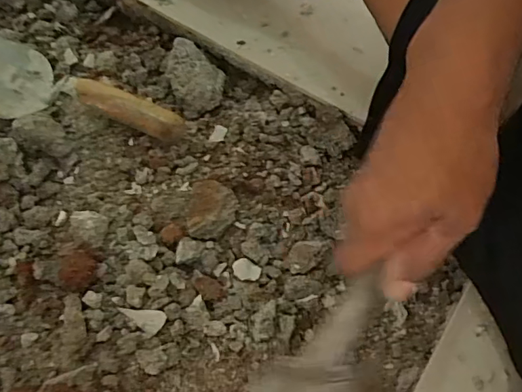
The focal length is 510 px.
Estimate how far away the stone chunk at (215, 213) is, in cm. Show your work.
Edges: (210, 179), (210, 239)
True span ≈ 5.8 cm
Apparent span = 239 - 179 = 60 px
Depth = focal length × true span / apparent span = 510 × 5.8 / 60 = 49.3 cm
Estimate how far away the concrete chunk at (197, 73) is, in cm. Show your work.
Edges: (174, 39), (218, 106)
True span ≈ 8.9 cm
Apparent span = √((218 - 174)² + (106 - 39)²) = 80 px
Depth = focal length × true span / apparent span = 510 × 8.9 / 80 = 56.7 cm
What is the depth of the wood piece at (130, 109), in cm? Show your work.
Edges: (74, 83), (185, 133)
True span ≈ 12.5 cm
Apparent span = √((185 - 74)² + (133 - 83)²) = 122 px
Depth = focal length × true span / apparent span = 510 × 12.5 / 122 = 52.3 cm
